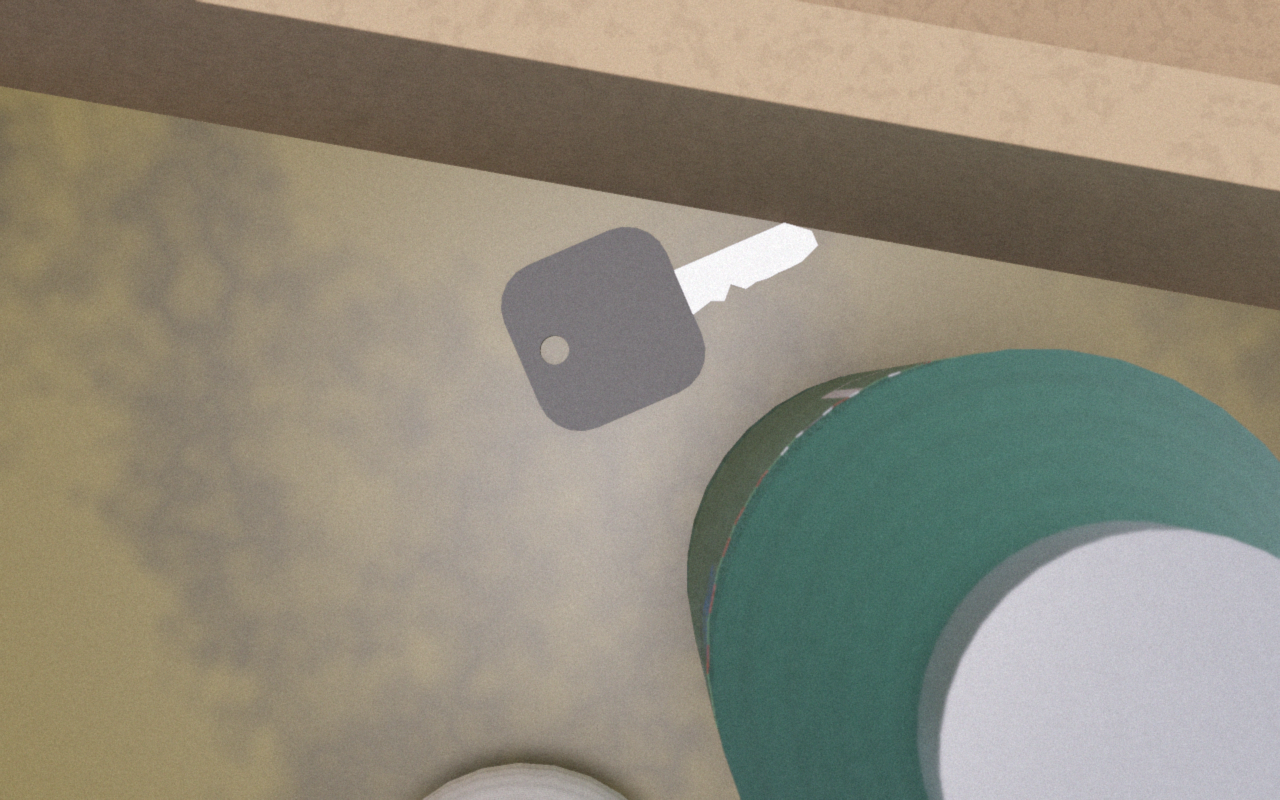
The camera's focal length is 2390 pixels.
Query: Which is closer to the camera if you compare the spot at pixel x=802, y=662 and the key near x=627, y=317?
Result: spot at pixel x=802, y=662
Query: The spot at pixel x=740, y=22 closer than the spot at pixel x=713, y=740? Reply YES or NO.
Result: YES
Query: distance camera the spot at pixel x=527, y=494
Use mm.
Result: 331
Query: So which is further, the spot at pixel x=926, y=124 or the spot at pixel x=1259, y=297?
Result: spot at pixel x=1259, y=297
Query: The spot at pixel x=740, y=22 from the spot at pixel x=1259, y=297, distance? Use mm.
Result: 130
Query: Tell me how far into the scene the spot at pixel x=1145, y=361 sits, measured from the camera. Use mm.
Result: 331
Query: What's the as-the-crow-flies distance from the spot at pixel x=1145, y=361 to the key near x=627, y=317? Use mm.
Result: 72
